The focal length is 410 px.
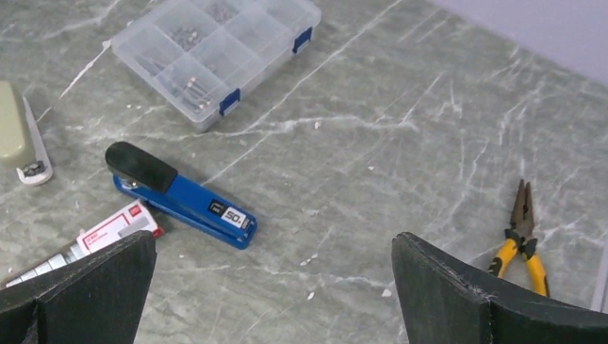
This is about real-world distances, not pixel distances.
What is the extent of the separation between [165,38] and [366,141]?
244mm

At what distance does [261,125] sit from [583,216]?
374 millimetres

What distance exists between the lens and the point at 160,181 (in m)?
0.358

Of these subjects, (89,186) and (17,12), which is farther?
(17,12)

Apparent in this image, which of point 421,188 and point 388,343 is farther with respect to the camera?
point 421,188

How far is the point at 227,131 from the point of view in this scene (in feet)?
1.467

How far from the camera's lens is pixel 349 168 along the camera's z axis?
1.473ft

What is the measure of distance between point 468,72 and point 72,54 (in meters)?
0.477

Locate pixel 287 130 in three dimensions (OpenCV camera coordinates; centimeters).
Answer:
(-1.9, -4.6, 45.8)

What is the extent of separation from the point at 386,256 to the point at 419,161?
0.119 meters

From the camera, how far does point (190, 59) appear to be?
426 millimetres

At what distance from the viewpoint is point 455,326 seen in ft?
0.302

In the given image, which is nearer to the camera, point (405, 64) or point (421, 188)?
point (421, 188)

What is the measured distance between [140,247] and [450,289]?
9.5 centimetres

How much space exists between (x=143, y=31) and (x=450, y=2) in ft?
1.299

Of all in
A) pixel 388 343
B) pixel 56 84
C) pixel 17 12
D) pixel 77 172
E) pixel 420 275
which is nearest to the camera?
pixel 420 275

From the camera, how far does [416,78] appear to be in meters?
0.512

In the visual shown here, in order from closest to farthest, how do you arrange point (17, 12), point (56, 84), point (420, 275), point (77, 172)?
point (420, 275), point (77, 172), point (56, 84), point (17, 12)

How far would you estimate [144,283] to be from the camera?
0.446 feet

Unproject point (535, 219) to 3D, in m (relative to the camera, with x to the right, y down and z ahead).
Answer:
(0.255, 0.052, 0.455)

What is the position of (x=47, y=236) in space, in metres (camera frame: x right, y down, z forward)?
(-0.244, 0.061, 0.375)

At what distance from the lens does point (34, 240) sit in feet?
1.220

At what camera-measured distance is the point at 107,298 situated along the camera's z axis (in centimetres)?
10.6
